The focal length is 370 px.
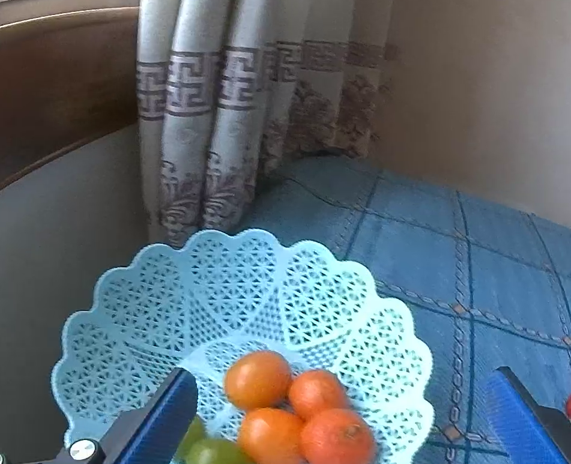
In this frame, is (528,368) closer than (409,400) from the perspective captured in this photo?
No

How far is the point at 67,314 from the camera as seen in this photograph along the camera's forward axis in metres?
0.288

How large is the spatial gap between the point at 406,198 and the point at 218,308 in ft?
1.021

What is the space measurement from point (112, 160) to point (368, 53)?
1.877 ft

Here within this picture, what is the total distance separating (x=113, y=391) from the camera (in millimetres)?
192

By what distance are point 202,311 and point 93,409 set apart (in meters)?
0.114

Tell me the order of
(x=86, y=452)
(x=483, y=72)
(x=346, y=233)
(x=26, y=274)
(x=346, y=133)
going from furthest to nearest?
(x=483, y=72)
(x=346, y=133)
(x=346, y=233)
(x=26, y=274)
(x=86, y=452)

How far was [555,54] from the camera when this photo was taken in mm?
791

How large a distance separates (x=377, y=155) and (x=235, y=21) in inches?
39.07

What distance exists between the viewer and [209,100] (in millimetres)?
267

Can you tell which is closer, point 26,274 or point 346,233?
point 26,274

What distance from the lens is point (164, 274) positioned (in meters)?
0.256

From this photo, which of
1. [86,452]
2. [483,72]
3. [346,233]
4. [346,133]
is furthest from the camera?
[483,72]

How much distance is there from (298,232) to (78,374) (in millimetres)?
247

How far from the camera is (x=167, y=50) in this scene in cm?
25.0

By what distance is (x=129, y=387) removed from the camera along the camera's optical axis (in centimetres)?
20.4

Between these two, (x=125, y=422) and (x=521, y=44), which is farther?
(x=521, y=44)

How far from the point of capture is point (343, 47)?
54.2 cm

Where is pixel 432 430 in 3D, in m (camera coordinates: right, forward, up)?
(0.095, 0.206, -0.131)

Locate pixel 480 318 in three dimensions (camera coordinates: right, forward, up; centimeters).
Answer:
(17.4, 29.3, -7.6)

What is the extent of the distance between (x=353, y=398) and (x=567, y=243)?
0.443 meters

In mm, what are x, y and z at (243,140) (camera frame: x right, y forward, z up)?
(-35, 290, 74)

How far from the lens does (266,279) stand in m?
0.278
